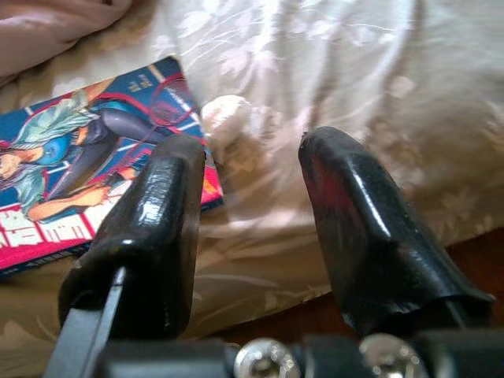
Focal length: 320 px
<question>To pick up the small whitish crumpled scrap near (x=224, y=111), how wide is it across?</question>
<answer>about 3.6cm</answer>
